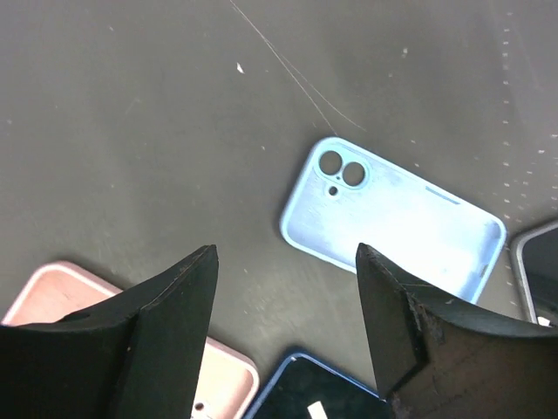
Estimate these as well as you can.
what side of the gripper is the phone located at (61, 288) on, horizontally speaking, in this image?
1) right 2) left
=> 2
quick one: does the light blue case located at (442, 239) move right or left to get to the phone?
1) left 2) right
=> 1
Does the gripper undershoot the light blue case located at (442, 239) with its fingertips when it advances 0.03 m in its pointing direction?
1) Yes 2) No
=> 1
